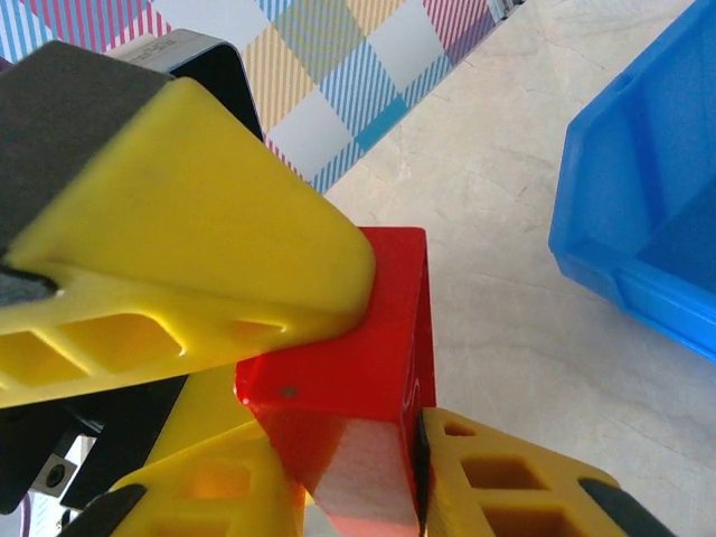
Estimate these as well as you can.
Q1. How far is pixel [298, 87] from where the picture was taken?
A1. 536mm.

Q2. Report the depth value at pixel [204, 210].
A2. 52mm.

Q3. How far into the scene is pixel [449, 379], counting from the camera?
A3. 298mm.

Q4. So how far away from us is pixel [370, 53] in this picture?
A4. 557mm.

